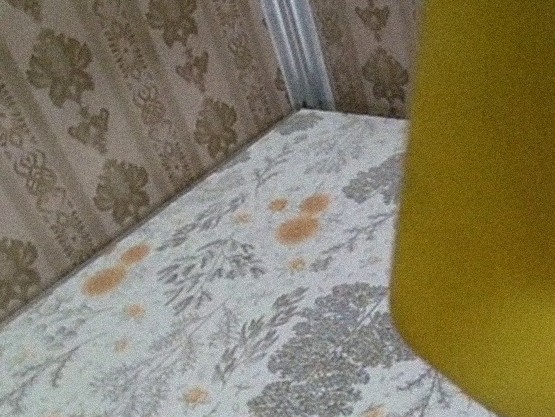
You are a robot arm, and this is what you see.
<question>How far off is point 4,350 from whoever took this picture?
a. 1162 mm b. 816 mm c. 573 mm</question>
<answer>c</answer>
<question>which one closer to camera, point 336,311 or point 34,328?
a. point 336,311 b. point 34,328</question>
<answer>a</answer>
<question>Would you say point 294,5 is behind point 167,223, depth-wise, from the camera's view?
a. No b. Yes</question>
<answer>b</answer>
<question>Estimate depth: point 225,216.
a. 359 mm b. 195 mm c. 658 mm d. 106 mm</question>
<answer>c</answer>
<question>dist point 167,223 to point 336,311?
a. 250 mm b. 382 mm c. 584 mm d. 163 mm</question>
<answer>a</answer>
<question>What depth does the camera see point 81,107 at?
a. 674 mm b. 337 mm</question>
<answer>a</answer>
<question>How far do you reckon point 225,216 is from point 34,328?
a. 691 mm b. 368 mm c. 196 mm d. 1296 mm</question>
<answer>c</answer>
